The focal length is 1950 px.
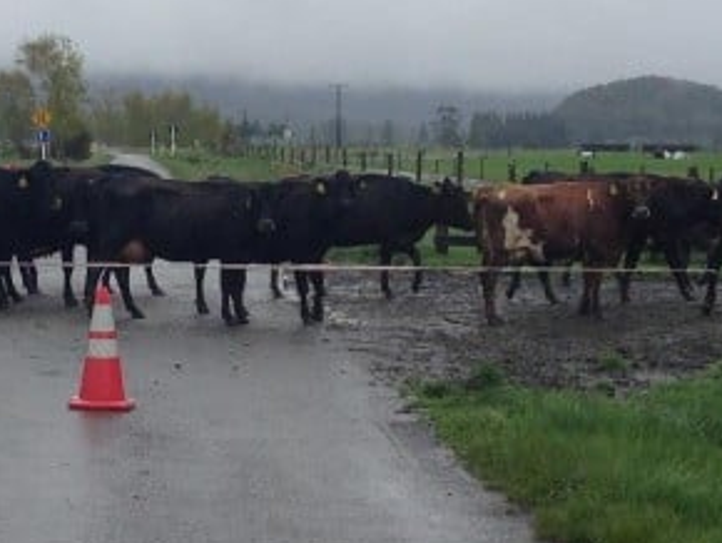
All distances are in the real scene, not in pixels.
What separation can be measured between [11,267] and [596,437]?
13.4 meters

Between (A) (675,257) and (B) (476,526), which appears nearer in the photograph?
(B) (476,526)

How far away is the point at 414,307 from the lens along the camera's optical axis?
24782mm

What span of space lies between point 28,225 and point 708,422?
41.8 feet

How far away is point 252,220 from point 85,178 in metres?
2.69

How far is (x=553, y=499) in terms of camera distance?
11310 mm

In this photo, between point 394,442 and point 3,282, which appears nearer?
point 394,442

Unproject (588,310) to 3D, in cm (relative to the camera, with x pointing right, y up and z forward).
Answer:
(271, -46, 2354)

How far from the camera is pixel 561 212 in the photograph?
23830 millimetres

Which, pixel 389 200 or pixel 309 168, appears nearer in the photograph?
pixel 389 200

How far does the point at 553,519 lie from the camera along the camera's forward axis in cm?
1062

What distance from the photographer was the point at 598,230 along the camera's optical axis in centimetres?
2410

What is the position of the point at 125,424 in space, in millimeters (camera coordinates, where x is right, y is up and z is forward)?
(-1729, -1127, 14256)

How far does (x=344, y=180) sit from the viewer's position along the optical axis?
972 inches

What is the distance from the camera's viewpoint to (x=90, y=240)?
24.0 meters

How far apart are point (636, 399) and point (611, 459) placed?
3.94 metres

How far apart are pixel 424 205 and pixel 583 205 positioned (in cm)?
388

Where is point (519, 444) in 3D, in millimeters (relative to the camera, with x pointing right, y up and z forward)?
(1022, -1123, 12733)

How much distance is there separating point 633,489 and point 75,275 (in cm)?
1756

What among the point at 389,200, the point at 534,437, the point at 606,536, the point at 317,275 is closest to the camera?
the point at 606,536

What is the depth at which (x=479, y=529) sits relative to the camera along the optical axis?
1070 centimetres

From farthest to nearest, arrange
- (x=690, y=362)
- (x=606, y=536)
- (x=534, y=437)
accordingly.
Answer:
(x=690, y=362), (x=534, y=437), (x=606, y=536)

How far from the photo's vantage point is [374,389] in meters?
16.8
